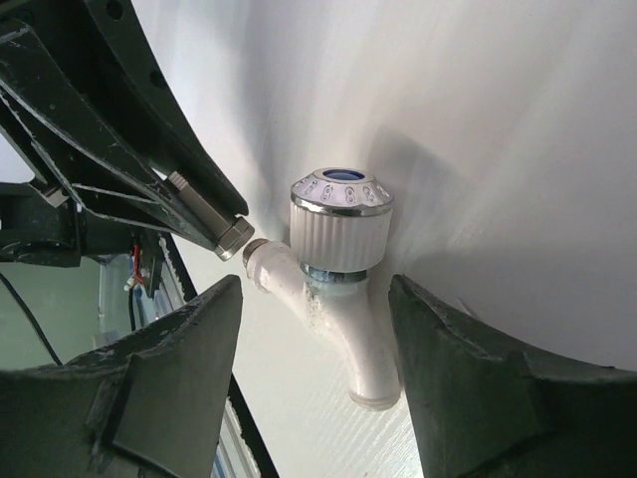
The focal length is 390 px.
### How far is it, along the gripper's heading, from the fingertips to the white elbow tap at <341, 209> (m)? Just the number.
0.008

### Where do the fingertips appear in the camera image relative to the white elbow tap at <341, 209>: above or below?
below

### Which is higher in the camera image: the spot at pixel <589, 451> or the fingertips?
the fingertips

